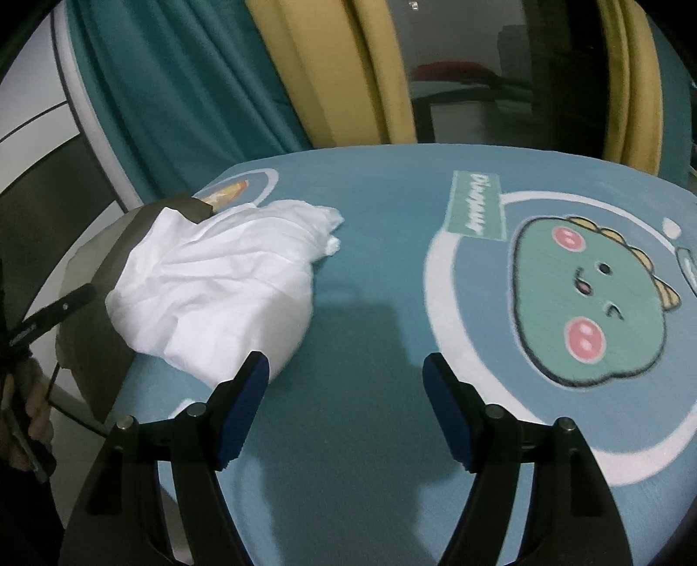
**Question:** Which has the larger distance to the camera, pixel (400, 170) or pixel (339, 450)?
**Answer:** Pixel (400, 170) is more distant.

**Question:** camera to pixel (451, 151) distance pls
**Answer:** Looks like 36.1 centimeters.

**Question:** What distance is pixel (244, 394) from the camera at?
**Answer:** Around 8.5 centimeters.

